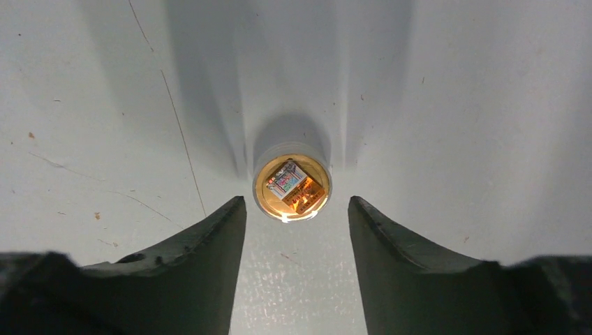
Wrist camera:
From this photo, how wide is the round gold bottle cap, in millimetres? I'd say 38 mm.
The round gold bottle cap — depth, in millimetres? The round gold bottle cap sits about 145 mm away.
